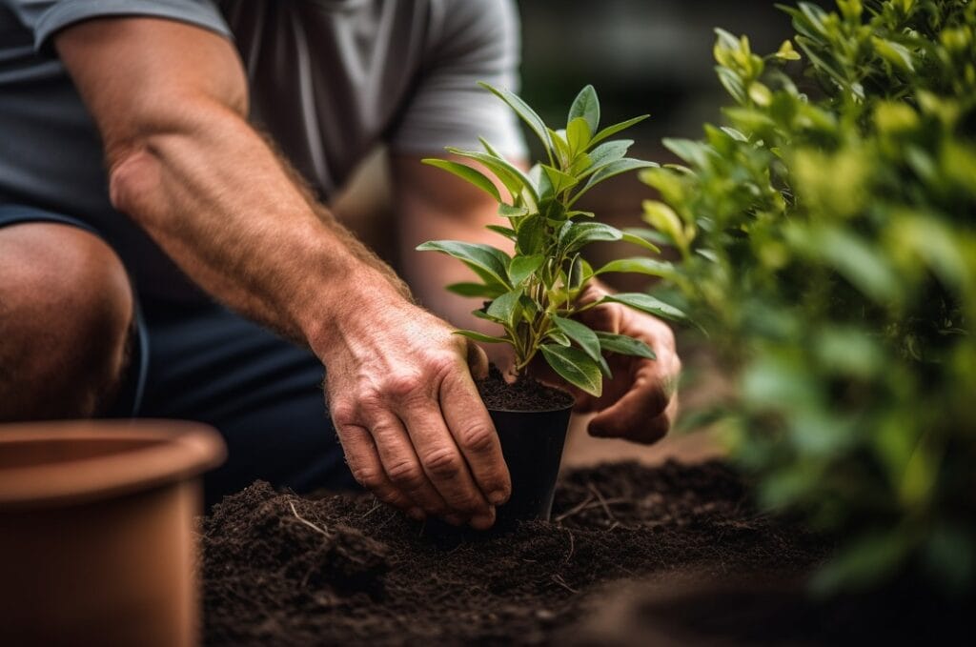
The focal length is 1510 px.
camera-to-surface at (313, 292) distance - 42.6 inches
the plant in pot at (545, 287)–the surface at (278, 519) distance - 9.7 inches
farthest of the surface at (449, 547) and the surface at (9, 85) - the surface at (9, 85)
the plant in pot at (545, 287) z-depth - 41.8 inches
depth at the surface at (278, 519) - 39.5 inches
